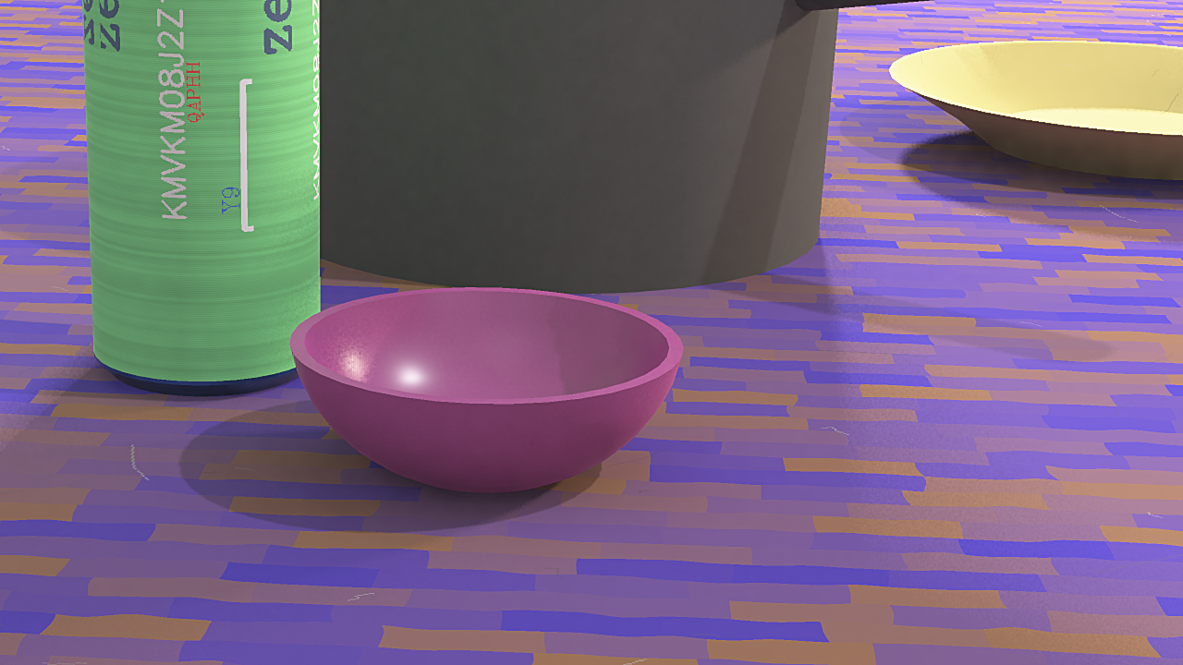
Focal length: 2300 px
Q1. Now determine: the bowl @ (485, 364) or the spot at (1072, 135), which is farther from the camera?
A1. The spot at (1072, 135) is the more distant one.

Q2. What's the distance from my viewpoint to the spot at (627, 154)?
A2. Close to 61.1 cm.

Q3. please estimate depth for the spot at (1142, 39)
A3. 105.8 cm.

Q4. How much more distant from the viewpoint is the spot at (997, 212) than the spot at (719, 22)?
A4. By about 11.5 cm.

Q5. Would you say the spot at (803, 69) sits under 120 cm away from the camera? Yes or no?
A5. yes

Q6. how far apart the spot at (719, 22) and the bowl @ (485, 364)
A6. Somewhere around 14.0 cm.

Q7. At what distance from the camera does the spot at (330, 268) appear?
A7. That's 63.7 cm.

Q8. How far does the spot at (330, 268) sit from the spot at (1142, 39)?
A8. Somewhere around 54.4 cm.

